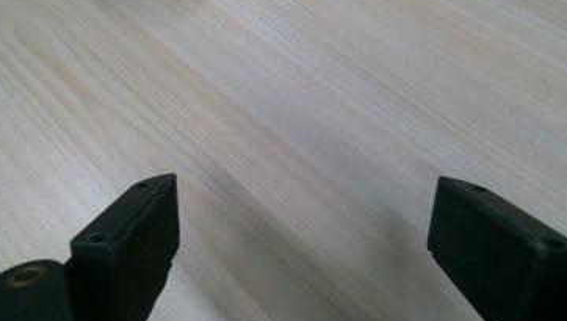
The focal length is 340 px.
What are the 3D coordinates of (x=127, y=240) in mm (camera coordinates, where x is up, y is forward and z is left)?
(-15, 64, 30)

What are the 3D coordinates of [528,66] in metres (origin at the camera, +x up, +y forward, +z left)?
(0.035, 0.129, -0.090)

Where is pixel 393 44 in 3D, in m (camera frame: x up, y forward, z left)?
(0.045, 0.135, -0.043)

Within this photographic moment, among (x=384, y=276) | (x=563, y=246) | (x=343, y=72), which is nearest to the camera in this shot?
(x=563, y=246)

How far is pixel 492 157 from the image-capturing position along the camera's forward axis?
12.0cm

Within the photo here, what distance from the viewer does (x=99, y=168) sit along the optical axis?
12.9 centimetres

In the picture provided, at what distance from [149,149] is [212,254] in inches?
1.86

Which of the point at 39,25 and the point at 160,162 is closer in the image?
the point at 160,162

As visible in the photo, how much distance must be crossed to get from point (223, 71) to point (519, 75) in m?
0.11

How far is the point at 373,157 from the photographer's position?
12.4 centimetres

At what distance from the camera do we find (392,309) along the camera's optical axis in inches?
4.32

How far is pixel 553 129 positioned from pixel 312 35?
3.66 inches

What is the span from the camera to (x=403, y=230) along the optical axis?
11.6 cm

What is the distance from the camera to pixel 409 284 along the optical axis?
0.11m

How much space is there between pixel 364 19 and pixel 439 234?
3.59 inches

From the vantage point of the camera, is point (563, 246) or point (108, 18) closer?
point (563, 246)

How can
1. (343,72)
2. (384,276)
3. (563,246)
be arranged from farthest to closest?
(343,72) > (384,276) > (563,246)

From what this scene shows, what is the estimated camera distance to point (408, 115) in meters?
0.13

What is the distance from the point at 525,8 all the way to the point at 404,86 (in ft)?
0.19

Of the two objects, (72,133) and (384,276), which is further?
(72,133)

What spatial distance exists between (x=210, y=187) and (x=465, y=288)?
0.278 ft

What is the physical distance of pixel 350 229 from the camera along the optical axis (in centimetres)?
11.7

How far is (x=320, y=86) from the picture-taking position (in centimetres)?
13.2
